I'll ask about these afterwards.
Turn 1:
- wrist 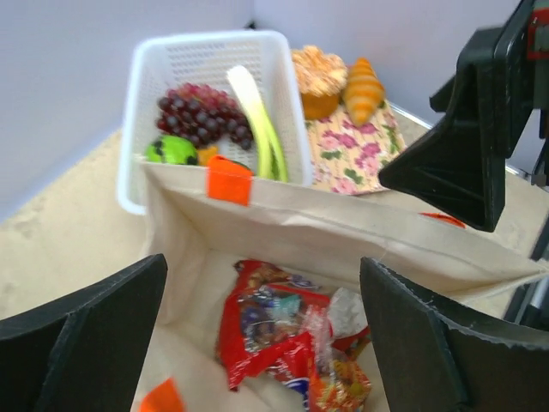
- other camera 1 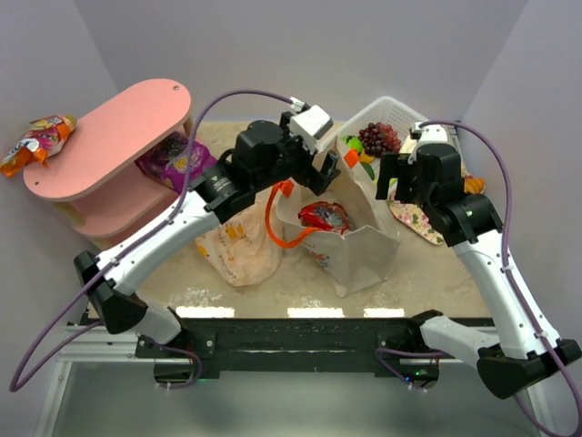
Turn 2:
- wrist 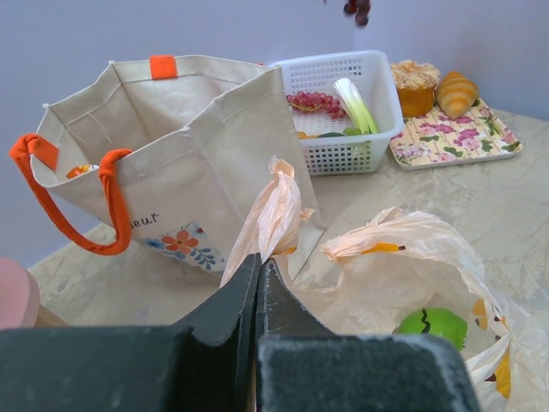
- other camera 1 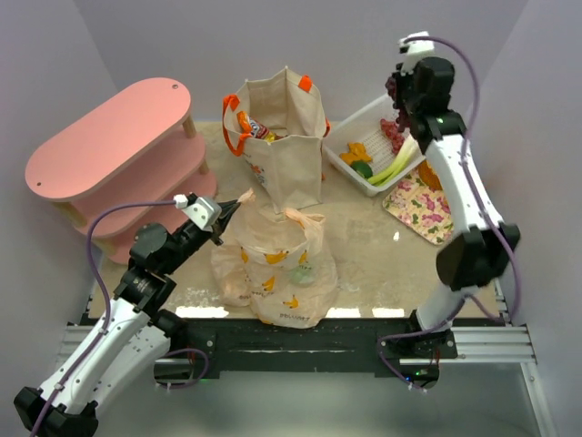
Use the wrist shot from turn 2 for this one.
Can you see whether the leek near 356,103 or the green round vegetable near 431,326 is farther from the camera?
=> leek
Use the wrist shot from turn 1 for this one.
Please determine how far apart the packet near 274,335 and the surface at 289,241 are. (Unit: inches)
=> 3.9
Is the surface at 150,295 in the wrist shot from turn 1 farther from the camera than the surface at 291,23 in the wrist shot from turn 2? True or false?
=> False
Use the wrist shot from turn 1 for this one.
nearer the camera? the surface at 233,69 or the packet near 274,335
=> packet near 274,335
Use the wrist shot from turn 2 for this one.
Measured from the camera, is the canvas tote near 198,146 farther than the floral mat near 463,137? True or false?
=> False
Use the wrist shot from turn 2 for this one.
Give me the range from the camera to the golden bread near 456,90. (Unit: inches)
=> 26.4
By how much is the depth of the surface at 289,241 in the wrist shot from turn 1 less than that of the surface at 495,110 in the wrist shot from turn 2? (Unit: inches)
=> 13.1
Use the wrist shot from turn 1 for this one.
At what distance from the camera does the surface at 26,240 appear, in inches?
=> 20.5
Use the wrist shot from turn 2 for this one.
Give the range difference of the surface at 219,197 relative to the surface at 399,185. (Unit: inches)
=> -8.5
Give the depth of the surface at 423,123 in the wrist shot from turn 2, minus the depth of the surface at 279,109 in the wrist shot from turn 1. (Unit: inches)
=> 3.9
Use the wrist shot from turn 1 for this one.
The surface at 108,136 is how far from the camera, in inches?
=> 24.4
